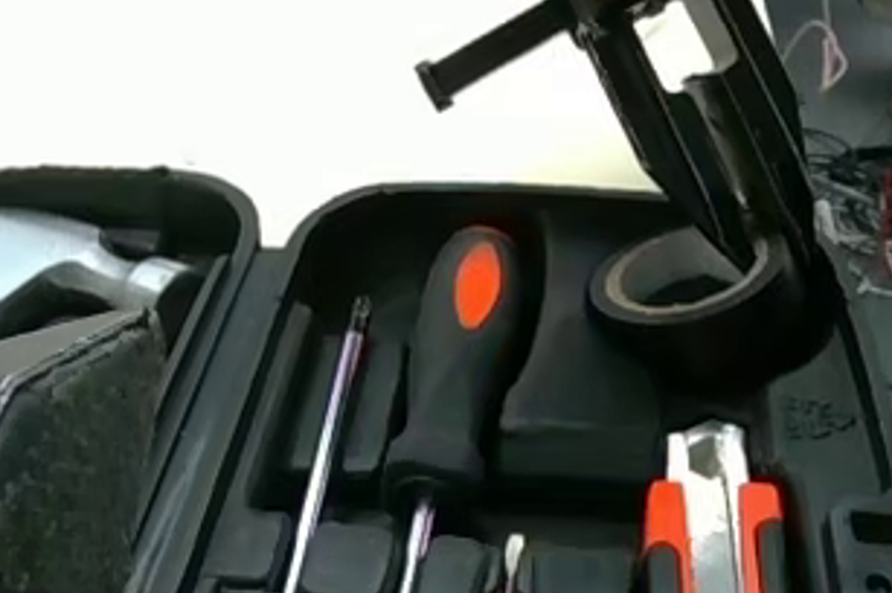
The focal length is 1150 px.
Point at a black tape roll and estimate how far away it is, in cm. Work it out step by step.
Pixel: (722, 327)
Endpoints: (611, 332), (801, 288)
Size in pixels = √((801 - 611)² + (332 - 288)²) = 195 px
Actual size ≈ 4.5 cm
Depth = focal length × actual size / size in pixels = 1150 × 4.5 / 195 = 26.5 cm
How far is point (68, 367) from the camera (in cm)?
7.8
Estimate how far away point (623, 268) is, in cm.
28.0
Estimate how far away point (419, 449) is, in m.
0.241
